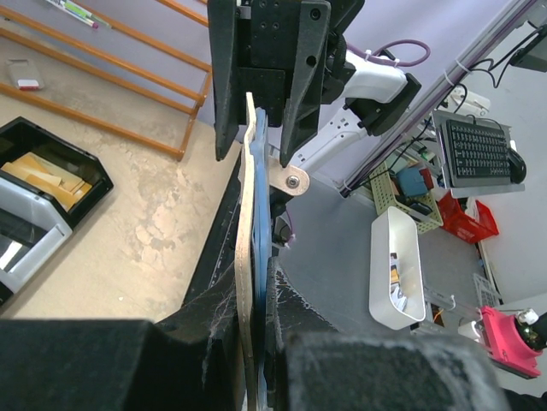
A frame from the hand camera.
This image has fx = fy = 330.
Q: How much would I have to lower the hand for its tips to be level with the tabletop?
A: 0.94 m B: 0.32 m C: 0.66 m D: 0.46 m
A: D
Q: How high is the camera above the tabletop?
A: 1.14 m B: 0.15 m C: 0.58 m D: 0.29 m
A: C
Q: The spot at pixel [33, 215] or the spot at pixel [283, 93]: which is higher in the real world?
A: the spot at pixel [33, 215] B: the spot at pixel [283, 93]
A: B
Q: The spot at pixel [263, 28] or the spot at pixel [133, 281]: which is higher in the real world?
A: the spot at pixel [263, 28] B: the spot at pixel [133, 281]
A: A
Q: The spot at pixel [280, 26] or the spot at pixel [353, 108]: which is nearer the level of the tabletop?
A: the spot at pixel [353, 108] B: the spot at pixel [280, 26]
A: A
